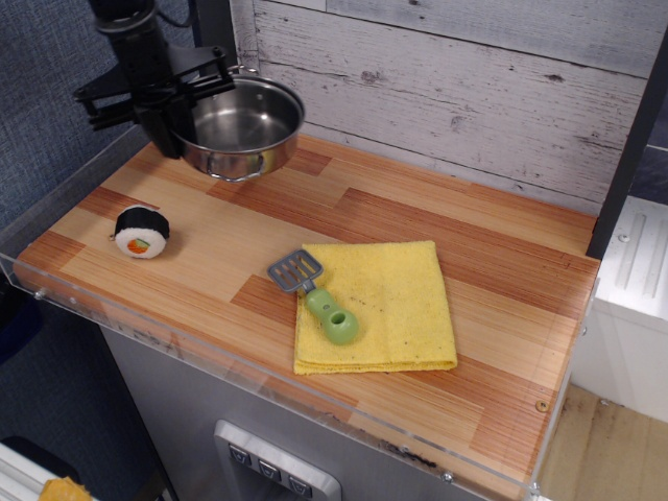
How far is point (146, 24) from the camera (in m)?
0.378
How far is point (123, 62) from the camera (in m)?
0.396
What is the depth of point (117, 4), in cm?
36.9
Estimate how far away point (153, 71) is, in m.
0.407
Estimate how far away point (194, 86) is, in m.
0.433
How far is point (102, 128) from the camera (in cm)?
43.3
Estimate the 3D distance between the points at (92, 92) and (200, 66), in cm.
7.3
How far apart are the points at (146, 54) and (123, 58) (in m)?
0.014
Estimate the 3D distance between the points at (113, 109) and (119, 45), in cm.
5.5
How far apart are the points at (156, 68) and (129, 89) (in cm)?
2.3
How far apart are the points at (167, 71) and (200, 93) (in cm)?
3.2
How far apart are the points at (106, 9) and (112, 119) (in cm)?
8.0
